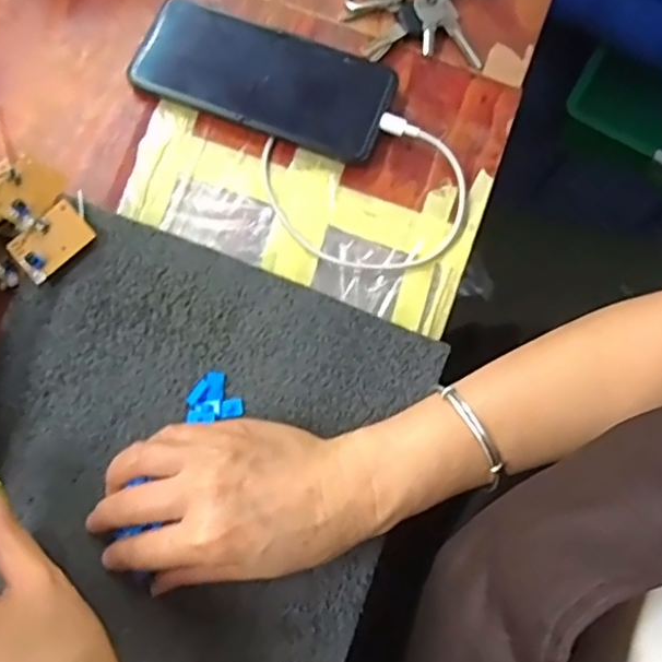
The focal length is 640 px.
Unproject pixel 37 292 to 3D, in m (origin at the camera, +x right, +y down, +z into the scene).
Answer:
(-0.175, -0.023, 0.380)

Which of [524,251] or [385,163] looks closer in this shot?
[385,163]

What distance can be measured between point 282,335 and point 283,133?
0.478 ft

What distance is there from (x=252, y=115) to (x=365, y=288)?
0.141 m

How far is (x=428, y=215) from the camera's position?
42.7 centimetres

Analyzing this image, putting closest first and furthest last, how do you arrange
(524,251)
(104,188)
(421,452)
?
(421,452)
(104,188)
(524,251)

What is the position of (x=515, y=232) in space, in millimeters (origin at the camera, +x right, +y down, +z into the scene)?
(348, -187, 1205)

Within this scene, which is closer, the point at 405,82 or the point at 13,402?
the point at 13,402

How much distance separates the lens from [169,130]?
1.421ft

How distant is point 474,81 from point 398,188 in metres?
0.107

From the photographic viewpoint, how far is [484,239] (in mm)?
1240

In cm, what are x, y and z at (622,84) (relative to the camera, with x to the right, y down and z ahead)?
(40.0, -33.9, 87.4)

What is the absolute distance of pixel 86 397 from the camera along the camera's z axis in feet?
1.222

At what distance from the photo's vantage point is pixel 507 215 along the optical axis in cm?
118.4

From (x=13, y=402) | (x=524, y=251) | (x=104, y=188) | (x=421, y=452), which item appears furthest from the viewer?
(x=524, y=251)

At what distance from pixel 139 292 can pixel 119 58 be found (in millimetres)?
186

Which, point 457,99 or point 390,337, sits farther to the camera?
point 457,99

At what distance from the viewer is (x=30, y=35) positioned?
451 millimetres

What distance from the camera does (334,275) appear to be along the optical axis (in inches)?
16.17

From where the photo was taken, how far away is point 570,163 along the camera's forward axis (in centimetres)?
105.2

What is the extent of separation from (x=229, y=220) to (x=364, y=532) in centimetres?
21.4

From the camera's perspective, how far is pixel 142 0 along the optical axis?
0.461 meters

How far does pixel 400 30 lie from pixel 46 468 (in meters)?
0.374
